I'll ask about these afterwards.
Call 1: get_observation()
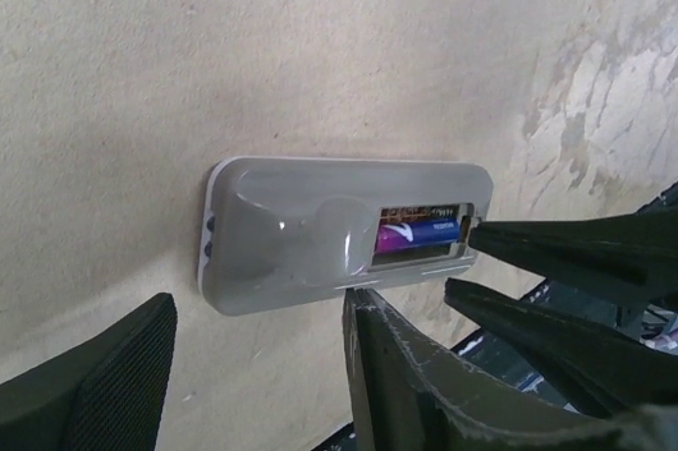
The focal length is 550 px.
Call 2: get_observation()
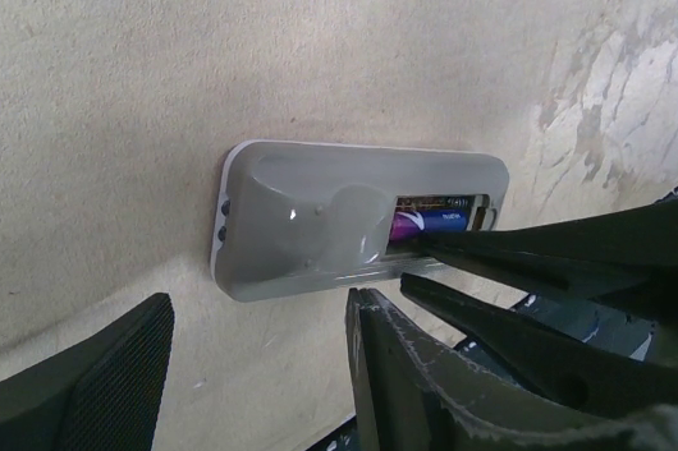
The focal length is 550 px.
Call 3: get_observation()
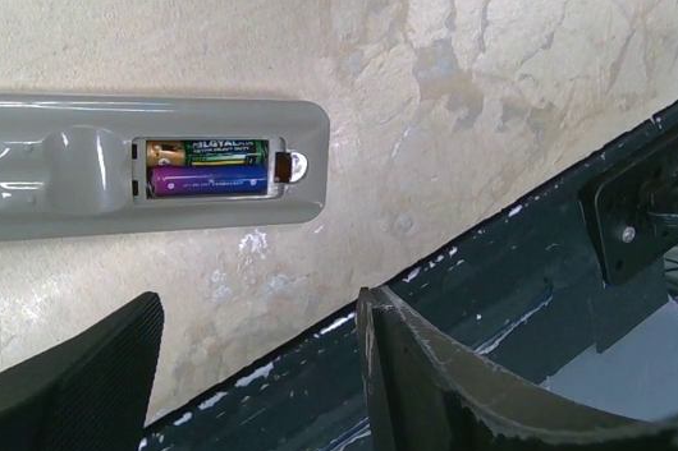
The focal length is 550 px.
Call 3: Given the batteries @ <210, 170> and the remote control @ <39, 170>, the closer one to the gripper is the batteries.
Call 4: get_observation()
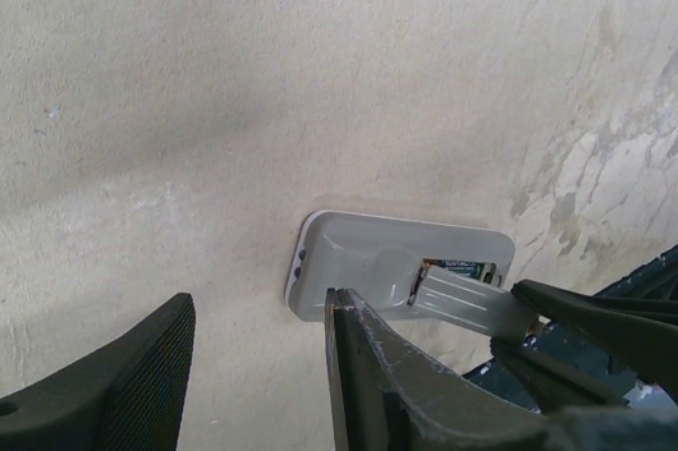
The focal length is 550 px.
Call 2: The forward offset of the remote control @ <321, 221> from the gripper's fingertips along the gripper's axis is 3 centimeters.
